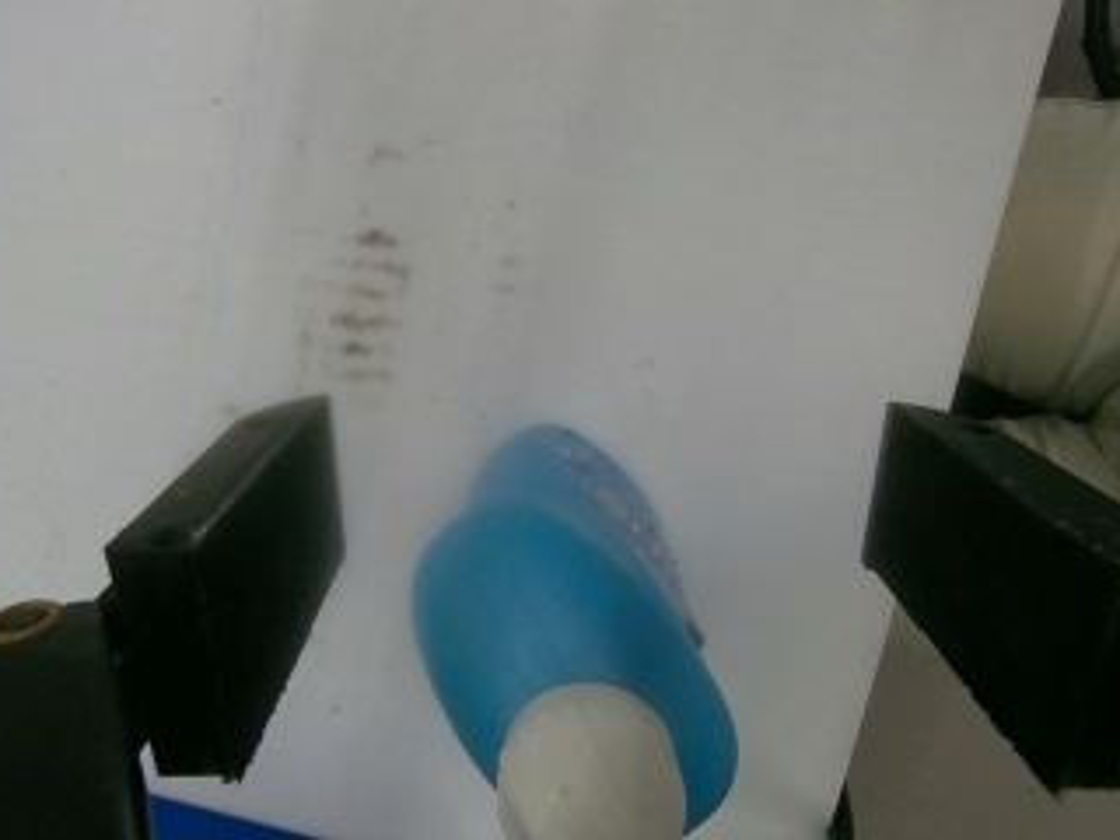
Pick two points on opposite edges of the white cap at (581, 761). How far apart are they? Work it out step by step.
Physical span ~ 3.0 cm
Edge pixels: (502, 761), (673, 761)
Span in pixels = 673 - 502 = 171 px
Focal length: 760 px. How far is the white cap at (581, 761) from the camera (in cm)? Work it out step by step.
Depth = focal length * physical span / span in pixels = 760 * 3.0 / 171 = 13.3 cm
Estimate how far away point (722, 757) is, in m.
0.155
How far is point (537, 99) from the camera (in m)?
0.297
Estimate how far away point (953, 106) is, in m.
0.288
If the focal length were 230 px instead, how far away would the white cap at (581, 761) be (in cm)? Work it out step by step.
Depth = focal length * physical span / span in pixels = 230 * 3.0 / 171 = 4.0 cm
